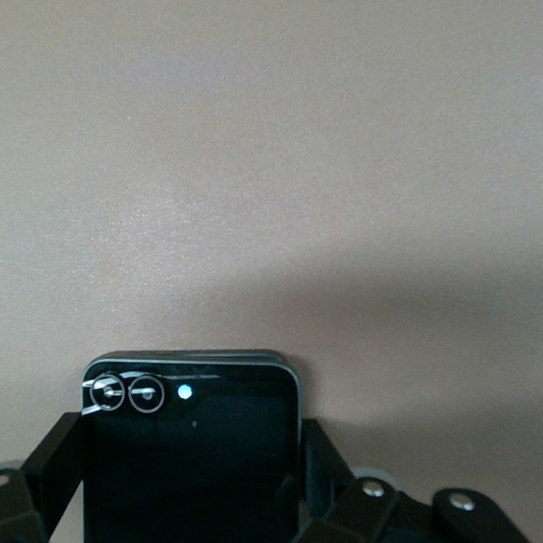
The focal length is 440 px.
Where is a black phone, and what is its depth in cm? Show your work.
Location: (192, 458)
Endpoints: (87, 446), (299, 446)
Apparent size = 299 − 87 = 212 px
Real size ≈ 6.9 cm
Distance = focal length × real size ÷ apparent size = 440 × 6.9 ÷ 212 = 14.3 cm
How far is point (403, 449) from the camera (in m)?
0.144
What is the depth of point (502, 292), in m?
0.139
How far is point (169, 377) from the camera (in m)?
0.141
